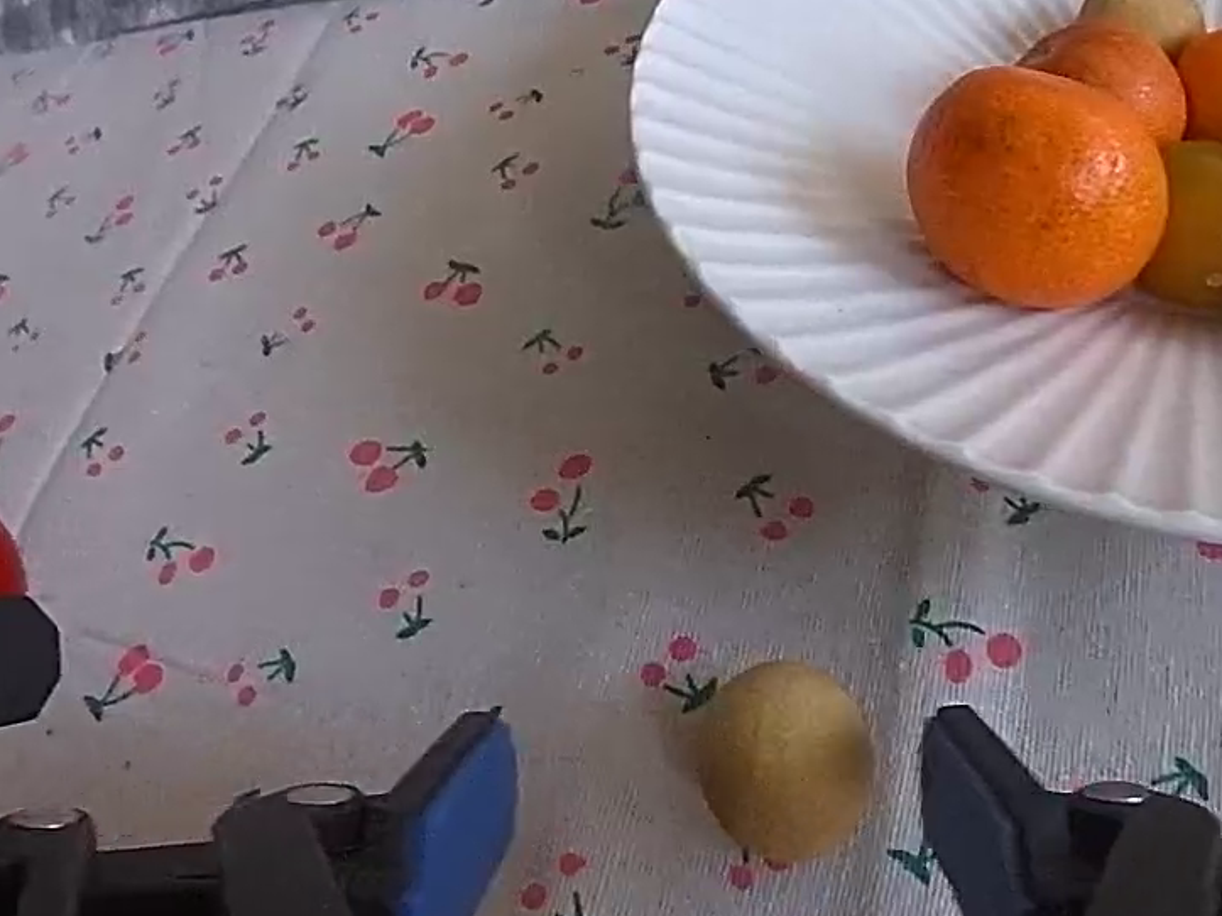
Any idea how wide the small yellow-brown fruit is (centimeters)?
=> 2.5 cm
How far off is the white ribbed plate seen at (1060,418) from the small yellow-brown fruit seen at (785,781) (centimeters)?
=> 6.4 cm
How far is the small yellow-brown fruit from where the picture was taken (centimeters)?
=> 16.4 cm
